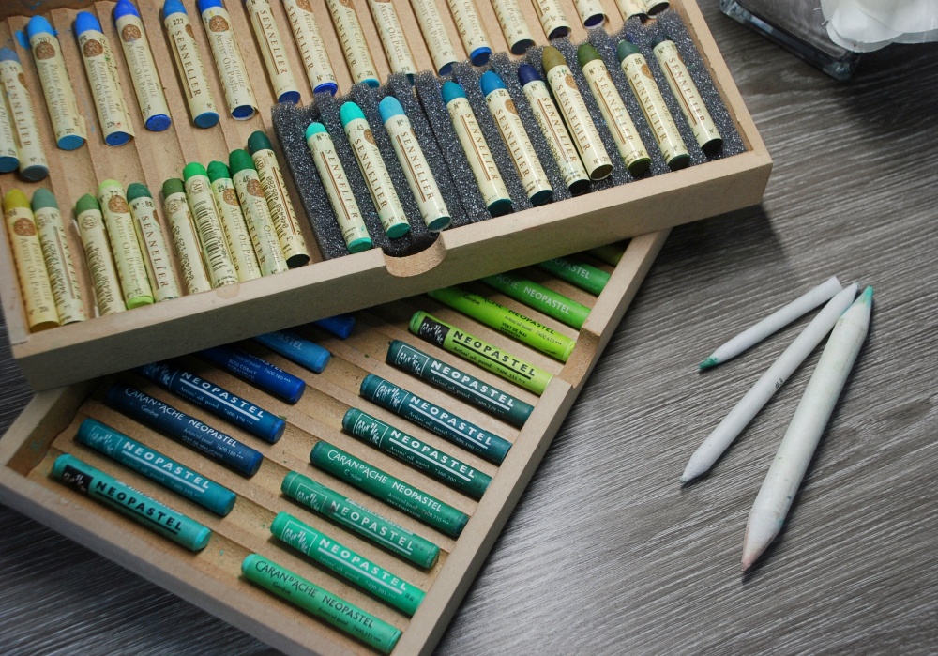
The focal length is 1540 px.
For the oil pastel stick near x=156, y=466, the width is 11 mm.
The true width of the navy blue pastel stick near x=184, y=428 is 10 mm.
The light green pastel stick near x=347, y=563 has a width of 11 mm.
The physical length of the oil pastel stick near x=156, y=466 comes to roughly 68 mm.
